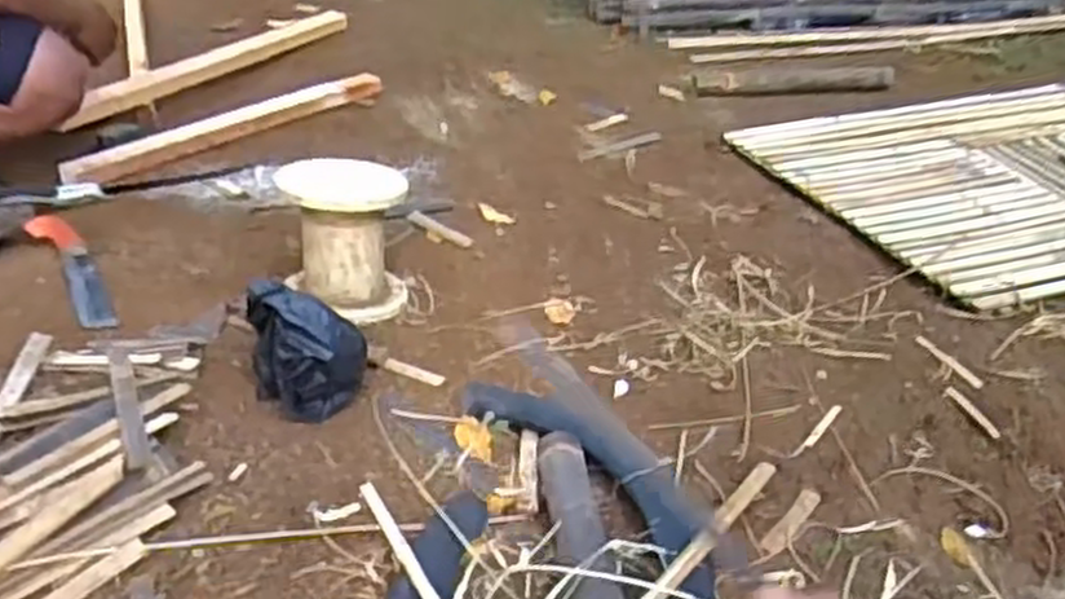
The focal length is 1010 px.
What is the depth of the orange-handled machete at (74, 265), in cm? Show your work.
Opposite edges: (40, 214), (109, 329)
Real span ~ 20.7 cm
Span in pixels = sqrt((109 - 40)**2 + (329 - 214)**2) = 134 px
Depth = focal length * real span / span in pixels = 1010 * 20.7 / 134 = 156.0 cm
